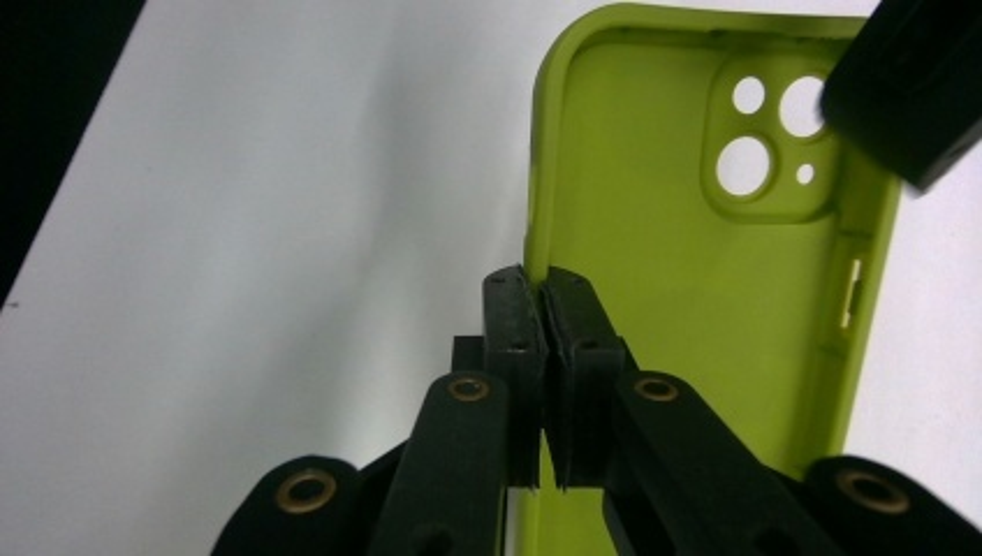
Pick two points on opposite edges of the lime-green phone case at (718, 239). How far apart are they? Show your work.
True size ≈ 6.9 cm
Opposite edges: (529, 228), (885, 250)
Size in pixels = √((885 - 529)² + (250 - 228)²) = 357 px
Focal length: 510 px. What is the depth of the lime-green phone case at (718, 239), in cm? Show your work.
Distance = focal length × true size / size in pixels = 510 × 6.9 / 357 = 9.9 cm
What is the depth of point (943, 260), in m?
0.318
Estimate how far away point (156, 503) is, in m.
0.125
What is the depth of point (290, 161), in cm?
14.8
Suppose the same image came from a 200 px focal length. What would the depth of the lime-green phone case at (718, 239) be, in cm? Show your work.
Distance = focal length × true size / size in pixels = 200 × 6.9 / 357 = 3.9 cm
